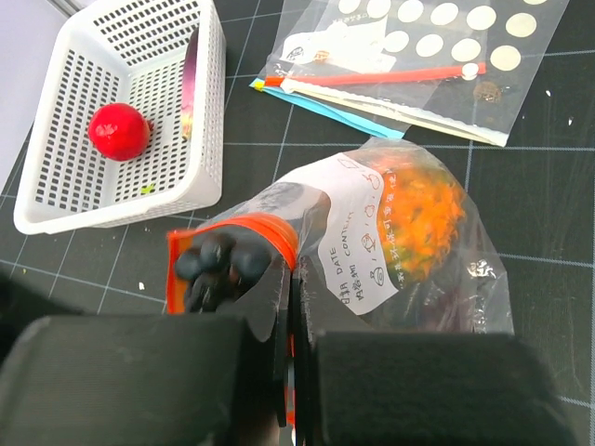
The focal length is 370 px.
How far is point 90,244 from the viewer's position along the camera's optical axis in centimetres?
51.9

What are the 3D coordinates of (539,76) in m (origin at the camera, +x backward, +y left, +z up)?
(-0.364, -0.243, 0.147)

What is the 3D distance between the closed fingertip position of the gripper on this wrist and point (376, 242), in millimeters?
54

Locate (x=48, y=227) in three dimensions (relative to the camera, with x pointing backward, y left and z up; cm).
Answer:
(-40.1, 27.8, -0.5)

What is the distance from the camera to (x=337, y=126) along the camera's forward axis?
0.432m

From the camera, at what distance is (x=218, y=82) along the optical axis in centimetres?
48.8

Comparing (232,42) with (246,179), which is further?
(232,42)

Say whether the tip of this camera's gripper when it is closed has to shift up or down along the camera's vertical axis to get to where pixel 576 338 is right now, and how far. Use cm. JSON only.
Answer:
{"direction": "down", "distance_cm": 7.5}

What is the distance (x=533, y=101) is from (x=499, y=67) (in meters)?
0.052

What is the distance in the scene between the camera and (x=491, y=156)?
357 millimetres

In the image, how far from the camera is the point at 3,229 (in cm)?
60.7

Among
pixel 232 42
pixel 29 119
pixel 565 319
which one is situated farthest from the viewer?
pixel 29 119

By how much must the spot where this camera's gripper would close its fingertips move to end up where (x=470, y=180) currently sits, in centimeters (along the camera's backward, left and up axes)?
(-20.7, -17.2, 5.9)

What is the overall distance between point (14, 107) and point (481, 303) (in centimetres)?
85.2

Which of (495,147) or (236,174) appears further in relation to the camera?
(236,174)

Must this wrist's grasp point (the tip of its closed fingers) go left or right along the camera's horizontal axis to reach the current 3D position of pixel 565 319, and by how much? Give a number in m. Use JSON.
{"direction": "right", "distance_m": 0.221}

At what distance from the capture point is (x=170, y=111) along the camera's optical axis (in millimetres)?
539

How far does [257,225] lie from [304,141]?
0.323 metres

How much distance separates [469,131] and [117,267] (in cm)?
46.0

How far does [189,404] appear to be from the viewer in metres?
0.033

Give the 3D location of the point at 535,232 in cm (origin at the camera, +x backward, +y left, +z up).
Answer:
(-32.2, -21.1, -0.9)

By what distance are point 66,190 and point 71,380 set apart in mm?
551

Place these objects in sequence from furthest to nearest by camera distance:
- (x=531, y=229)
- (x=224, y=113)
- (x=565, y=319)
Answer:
1. (x=224, y=113)
2. (x=531, y=229)
3. (x=565, y=319)

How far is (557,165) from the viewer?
0.333m

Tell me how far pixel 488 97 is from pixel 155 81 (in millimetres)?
479

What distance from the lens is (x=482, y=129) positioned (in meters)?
0.365
